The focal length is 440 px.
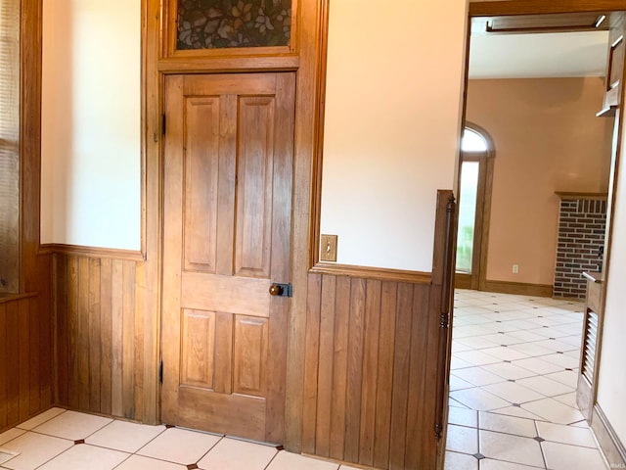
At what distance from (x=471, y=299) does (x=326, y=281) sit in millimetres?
4645

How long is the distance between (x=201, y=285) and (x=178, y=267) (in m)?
0.17

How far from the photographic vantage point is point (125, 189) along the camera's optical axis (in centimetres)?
253

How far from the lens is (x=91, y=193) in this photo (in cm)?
260

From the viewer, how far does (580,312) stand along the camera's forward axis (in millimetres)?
5648

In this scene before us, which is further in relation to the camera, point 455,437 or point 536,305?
point 536,305

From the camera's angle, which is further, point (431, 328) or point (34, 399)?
point (34, 399)

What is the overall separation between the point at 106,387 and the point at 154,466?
712mm

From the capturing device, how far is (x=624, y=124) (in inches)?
98.0

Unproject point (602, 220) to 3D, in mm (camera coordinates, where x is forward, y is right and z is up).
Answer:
(6250, 4109, 202)

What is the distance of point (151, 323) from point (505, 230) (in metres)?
5.62

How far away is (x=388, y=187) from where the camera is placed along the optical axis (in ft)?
7.00

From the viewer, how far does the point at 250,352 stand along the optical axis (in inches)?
94.9

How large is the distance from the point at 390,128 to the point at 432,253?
0.63 m

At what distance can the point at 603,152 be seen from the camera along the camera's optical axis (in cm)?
618

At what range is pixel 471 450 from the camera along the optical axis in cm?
246

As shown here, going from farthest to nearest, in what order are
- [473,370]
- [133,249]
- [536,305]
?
[536,305] → [473,370] → [133,249]

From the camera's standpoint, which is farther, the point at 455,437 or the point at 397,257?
the point at 455,437

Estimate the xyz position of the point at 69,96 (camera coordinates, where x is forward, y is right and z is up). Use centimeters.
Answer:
(260, -144, 82)

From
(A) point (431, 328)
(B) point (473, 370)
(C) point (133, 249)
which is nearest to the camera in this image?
(A) point (431, 328)

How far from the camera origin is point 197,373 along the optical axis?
251 cm

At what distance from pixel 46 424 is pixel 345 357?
1.79 metres

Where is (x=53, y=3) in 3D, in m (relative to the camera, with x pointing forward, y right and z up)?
(2.57, -1.52, 1.35)
